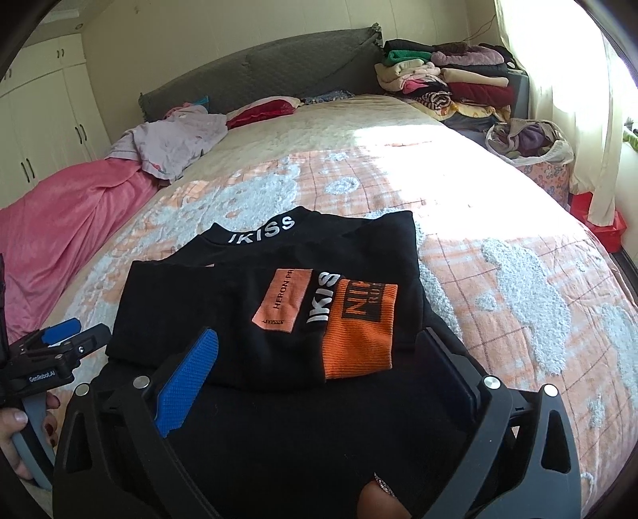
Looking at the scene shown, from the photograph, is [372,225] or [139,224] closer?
[372,225]

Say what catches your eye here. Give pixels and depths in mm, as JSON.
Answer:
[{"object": "black sweater", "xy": [279, 319], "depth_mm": 211}, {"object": "bed", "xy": [499, 239], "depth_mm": 246}]

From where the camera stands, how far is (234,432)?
0.138 metres

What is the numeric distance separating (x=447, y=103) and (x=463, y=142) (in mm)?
920

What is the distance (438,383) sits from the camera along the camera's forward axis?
0.081m

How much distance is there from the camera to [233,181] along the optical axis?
0.526 metres

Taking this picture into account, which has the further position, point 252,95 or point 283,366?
point 252,95

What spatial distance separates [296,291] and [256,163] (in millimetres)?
508

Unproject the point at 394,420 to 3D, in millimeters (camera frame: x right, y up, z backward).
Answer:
(52, -105, -132)

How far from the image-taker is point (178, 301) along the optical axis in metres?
0.238

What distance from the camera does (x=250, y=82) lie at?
4.915 ft

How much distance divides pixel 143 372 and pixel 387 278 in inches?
10.49

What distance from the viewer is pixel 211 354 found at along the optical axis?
105 millimetres

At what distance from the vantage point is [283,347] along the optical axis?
0.183m

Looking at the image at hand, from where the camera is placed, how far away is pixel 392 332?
175 mm

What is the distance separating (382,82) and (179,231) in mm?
1776

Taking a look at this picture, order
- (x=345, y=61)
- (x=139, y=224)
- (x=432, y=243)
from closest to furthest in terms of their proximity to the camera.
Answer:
(x=432, y=243), (x=139, y=224), (x=345, y=61)

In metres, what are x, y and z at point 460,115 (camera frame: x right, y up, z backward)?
(0.865, 0.885, -1.097)
